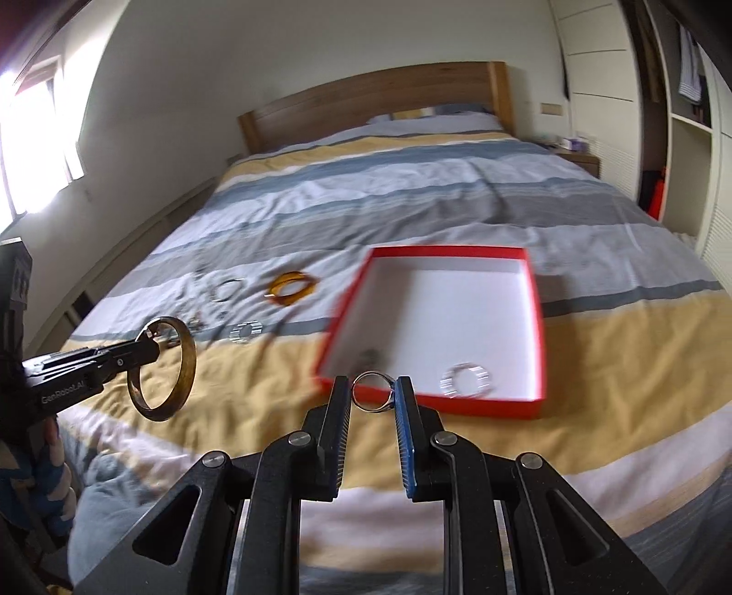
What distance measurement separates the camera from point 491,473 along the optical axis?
63 mm

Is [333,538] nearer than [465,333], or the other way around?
[333,538]

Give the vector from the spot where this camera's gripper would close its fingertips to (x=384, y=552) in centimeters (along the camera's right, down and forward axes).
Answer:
(0.7, 12.3, 0.7)

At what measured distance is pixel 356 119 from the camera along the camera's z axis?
1512mm

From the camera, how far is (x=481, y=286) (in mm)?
330

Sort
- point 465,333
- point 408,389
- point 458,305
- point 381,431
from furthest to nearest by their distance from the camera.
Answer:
point 458,305 > point 465,333 > point 381,431 > point 408,389

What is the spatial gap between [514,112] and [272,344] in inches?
79.45

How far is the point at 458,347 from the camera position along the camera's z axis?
278 mm

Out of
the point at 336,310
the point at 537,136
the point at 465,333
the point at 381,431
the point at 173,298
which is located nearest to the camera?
the point at 381,431

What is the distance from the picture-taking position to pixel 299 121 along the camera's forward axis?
5.071ft

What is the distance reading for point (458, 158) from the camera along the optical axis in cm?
83.8

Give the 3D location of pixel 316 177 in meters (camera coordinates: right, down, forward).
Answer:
(-0.217, -0.523, 0.994)

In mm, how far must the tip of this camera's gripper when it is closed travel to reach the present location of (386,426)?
120

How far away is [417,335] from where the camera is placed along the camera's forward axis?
301 mm

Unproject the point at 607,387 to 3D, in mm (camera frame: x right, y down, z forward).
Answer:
(221, 71, 190)

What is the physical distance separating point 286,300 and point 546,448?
371mm

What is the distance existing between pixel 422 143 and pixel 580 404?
4.206 ft

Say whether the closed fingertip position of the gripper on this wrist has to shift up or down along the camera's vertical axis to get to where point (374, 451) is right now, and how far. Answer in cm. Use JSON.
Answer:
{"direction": "down", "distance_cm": 7.9}

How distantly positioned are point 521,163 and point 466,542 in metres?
0.939

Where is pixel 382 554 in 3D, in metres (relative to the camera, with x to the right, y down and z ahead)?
(0.007, 0.159, 0.135)

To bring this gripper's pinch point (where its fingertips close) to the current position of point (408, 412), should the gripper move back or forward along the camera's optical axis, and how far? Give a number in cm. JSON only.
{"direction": "back", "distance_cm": 3.9}

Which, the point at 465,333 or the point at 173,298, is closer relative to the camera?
the point at 465,333

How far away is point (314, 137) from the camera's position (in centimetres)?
161.4

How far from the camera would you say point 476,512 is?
0.046 m

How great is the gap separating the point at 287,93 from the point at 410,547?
2.181m

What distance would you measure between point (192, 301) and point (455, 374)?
48.0cm

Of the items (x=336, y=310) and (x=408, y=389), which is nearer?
(x=408, y=389)
